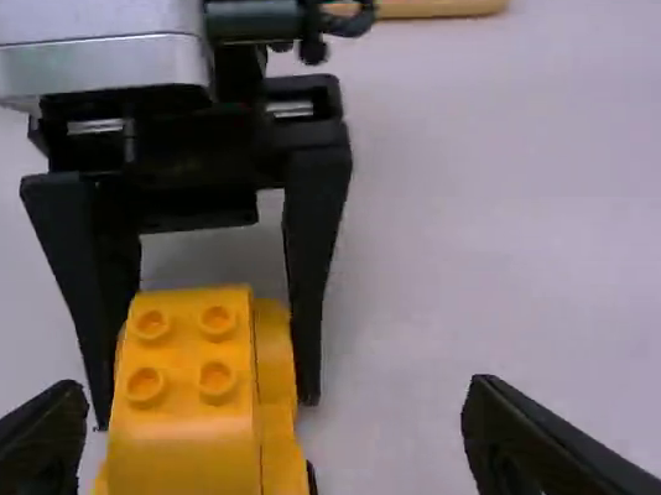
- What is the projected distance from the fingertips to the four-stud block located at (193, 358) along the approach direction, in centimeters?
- In the gripper's forward direction, the gap from the tips to the four-stud block located at (193, 358) measures 2.2 centimeters.
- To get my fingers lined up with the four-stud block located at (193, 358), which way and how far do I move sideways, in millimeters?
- Lining my fingers up with the four-stud block located at (193, 358) takes a sideways move of 21 millimeters left.
